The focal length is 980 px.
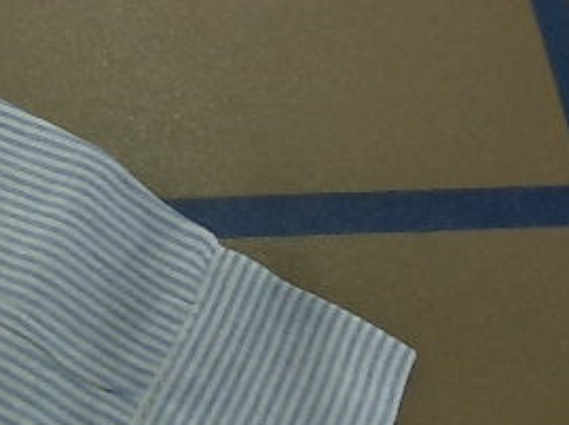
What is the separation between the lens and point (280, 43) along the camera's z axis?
0.768 feet

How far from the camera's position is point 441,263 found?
0.211 metres

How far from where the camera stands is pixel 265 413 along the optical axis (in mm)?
188

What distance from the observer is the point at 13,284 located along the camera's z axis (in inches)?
7.53

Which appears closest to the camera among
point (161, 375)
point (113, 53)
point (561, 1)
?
point (161, 375)

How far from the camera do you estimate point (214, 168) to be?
216 millimetres

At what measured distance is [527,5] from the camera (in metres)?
0.248

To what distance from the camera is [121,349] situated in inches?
7.45

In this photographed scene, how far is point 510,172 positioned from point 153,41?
0.283ft

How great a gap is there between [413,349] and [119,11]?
0.345 feet

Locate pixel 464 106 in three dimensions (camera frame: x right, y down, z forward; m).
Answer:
(0.040, -0.024, 0.231)

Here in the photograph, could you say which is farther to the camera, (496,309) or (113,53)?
(113,53)

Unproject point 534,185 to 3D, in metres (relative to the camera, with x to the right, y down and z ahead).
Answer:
(0.053, -0.006, 0.223)

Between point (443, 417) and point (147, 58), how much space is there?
0.339 ft

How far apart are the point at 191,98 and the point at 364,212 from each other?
0.155 ft

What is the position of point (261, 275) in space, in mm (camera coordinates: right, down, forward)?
(-5, 13, 198)

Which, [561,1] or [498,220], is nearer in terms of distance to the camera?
[498,220]

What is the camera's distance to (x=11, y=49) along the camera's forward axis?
0.738 ft

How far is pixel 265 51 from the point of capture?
23.3 cm

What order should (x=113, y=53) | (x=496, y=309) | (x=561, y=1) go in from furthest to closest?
1. (x=561, y=1)
2. (x=113, y=53)
3. (x=496, y=309)

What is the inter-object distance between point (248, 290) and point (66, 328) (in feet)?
0.121

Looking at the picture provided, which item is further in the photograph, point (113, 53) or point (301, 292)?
point (113, 53)

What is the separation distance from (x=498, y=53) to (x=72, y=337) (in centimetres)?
12.1
